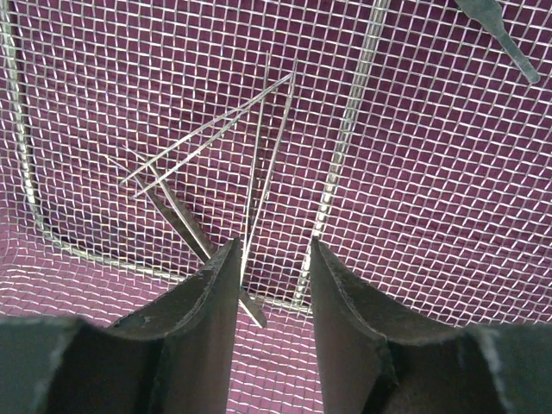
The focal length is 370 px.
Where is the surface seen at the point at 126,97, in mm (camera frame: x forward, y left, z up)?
(168, 68, 49)

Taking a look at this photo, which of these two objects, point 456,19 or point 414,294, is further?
point 414,294

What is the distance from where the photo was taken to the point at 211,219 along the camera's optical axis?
190 mm

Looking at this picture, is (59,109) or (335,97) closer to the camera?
(335,97)

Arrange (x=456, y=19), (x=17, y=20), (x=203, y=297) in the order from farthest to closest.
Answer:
(x=17, y=20)
(x=456, y=19)
(x=203, y=297)

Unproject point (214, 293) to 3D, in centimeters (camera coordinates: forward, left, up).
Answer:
(9.1, 1.5, -2.1)

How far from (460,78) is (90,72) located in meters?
0.157

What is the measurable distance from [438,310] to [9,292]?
0.746 feet

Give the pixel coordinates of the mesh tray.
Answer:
[461, 190]

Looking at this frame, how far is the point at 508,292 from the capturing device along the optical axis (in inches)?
7.23

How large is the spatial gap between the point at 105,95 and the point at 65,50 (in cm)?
2.4

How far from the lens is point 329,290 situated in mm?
95

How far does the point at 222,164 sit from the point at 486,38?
0.119 metres

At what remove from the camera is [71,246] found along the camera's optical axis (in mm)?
213

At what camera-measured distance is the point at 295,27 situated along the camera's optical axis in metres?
0.145

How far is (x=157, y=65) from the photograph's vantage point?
0.527 feet

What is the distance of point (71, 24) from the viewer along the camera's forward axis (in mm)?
157

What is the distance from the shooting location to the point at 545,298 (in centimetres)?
18.3
